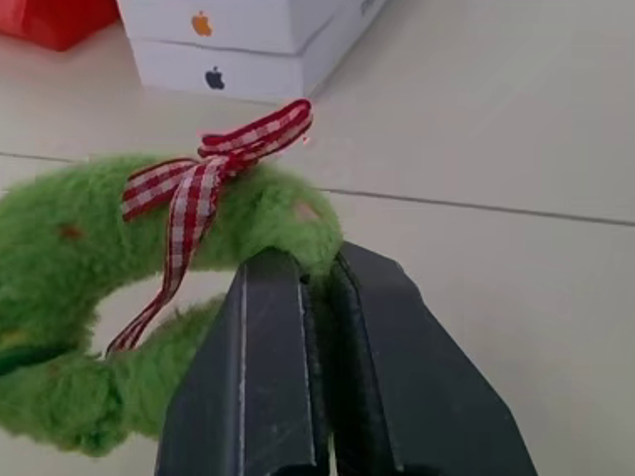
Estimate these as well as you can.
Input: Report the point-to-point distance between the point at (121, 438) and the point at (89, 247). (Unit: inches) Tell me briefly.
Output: Just about 1.2 inches.
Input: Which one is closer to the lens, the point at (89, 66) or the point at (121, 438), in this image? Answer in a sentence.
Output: The nearer one is the point at (121, 438).
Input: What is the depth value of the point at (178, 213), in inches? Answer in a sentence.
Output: Its depth is about 3.9 inches.
